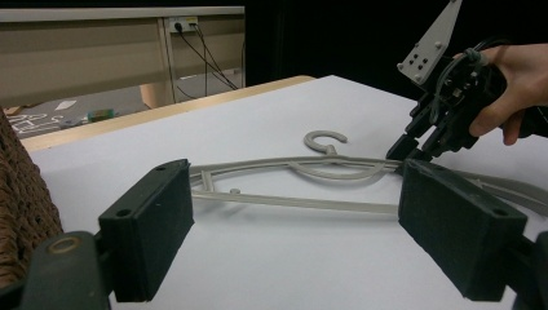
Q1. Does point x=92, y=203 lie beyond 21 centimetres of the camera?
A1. Yes.

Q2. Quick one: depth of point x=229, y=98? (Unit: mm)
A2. The depth is 600 millimetres.

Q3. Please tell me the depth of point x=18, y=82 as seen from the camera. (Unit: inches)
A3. Roughly 49.1 inches from the viewpoint.

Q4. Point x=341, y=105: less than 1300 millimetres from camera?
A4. Yes.

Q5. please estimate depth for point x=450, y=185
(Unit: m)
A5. Depth: 0.079 metres.

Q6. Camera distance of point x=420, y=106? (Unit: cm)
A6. Point x=420, y=106 sits about 34.7 centimetres away.

